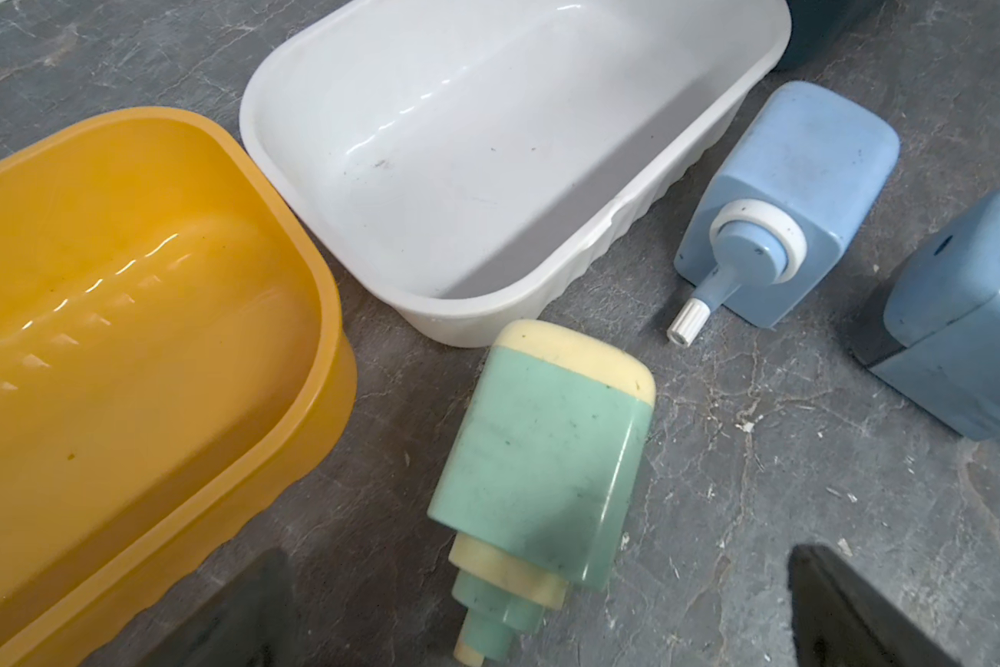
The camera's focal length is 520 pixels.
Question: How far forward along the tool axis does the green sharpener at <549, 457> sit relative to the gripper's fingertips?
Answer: 4.6 cm

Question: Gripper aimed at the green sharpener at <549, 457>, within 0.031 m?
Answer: yes

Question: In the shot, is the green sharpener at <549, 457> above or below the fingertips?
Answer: above

